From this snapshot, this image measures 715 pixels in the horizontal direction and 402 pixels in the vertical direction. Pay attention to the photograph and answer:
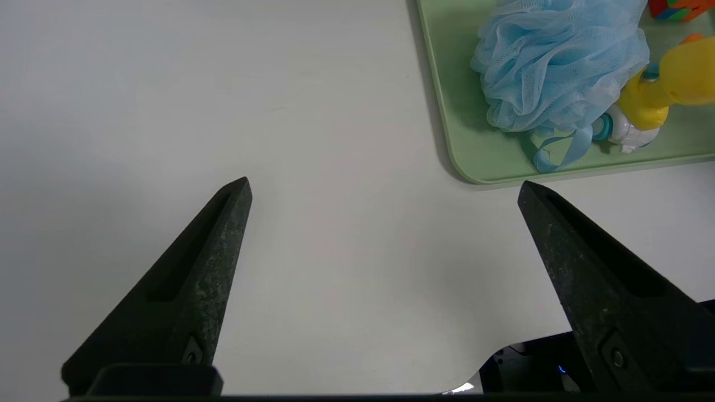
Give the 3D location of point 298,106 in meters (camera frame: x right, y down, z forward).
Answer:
(-0.053, -0.086, 0.323)

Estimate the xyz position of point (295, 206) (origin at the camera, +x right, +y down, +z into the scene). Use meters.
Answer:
(-0.052, 0.003, 0.306)

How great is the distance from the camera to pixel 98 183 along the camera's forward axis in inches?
11.14

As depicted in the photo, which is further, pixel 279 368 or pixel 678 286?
pixel 678 286

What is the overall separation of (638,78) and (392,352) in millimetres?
331

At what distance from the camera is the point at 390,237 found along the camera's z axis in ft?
1.031

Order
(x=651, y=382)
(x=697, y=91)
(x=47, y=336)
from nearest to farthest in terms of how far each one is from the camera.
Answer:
(x=651, y=382) < (x=47, y=336) < (x=697, y=91)

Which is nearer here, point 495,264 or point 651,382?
point 651,382

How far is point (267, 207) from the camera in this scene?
0.301 m

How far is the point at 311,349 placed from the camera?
286mm

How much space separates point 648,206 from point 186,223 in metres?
0.443

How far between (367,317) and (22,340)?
25.1cm

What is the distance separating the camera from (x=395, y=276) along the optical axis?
0.308 metres

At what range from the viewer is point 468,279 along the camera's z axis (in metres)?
0.319

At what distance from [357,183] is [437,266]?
0.331 feet

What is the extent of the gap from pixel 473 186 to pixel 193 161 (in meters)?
0.249

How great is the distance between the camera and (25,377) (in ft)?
0.824

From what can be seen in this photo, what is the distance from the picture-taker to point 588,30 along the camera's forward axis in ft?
0.813

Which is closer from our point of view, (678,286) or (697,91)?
(697,91)

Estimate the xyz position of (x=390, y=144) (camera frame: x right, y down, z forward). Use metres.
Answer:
(0.030, -0.054, 0.331)

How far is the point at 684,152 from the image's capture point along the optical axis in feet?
1.258

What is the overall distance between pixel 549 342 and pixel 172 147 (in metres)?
0.370

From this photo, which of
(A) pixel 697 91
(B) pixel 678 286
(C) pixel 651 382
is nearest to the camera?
(C) pixel 651 382
